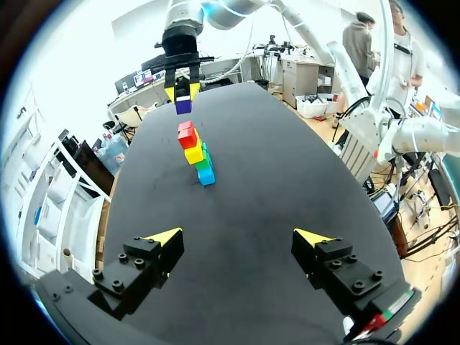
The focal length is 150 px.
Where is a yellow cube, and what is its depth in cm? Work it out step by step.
Location: (194, 154)
Edge pixels: (185, 157), (201, 149)
Size in the image = √((201 - 185)² + (157 - 149)²) = 18 px
Real size ≈ 3.7 cm
Distance from the camera = focal length × real size / size in the image = 150 × 3.7 / 18 = 30.8 cm
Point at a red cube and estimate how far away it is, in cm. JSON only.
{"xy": [187, 136], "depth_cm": 27.9}
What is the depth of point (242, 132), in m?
0.462
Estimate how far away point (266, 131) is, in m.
0.450
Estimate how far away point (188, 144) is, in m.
0.290
